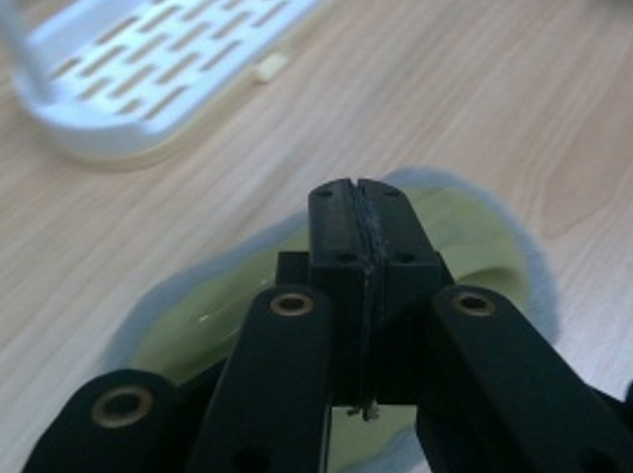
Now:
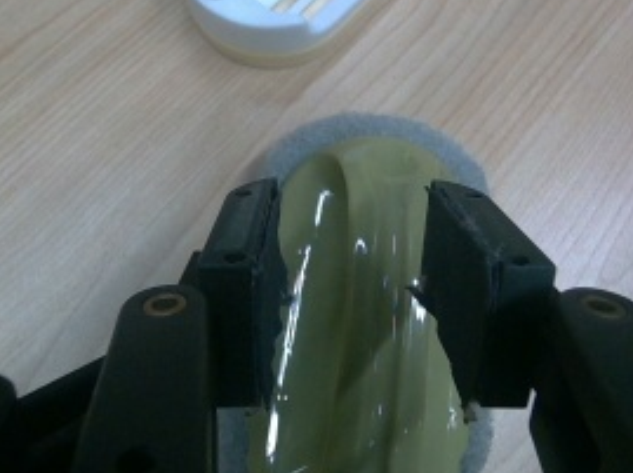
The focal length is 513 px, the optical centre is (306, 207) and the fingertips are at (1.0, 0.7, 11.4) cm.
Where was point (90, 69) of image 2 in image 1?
out of view
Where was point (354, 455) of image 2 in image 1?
out of view
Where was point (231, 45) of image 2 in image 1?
[75, 152]
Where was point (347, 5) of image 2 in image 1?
[186, 107]
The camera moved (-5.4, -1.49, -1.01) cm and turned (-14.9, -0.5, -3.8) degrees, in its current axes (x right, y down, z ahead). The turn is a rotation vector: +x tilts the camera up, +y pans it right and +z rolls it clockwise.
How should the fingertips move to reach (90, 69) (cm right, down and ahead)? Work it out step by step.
Same point in image 1: out of view, so can't triangulate
Estimated depth ~ 19.5 cm
Right of the camera = (x - centre x) * depth / focal length = (90 - 306) * 19.5 / 513 = -8.2 cm
Down from the camera = (y - centre y) * depth / focal length = (69 - 207) * 19.5 / 513 = -5.2 cm
From the fingertips = (right, down, depth) - fingertips = (-8.2, -5.2, 19.5) - (1.0, 0.7, 11.4) = (-9.2, -5.9, 8.1) cm
Would the fingertips close on that exact spot? no
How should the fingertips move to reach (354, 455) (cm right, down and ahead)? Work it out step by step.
Same point in image 1: out of view, so can't triangulate
Estimated depth ~ 10.2 cm
Right of the camera = (x - centre x) * depth / focal length = (354 - 306) * 10.2 / 513 = 1.0 cm
Down from the camera = (y - centre y) * depth / focal length = (455 - 207) * 10.2 / 513 = 4.9 cm
From the fingertips = (right, down, depth) - fingertips = (1.0, 4.9, 10.2) - (1.0, 0.7, 11.4) = (0.0, 4.2, -1.2) cm
Would the fingertips close on that exact spot? no
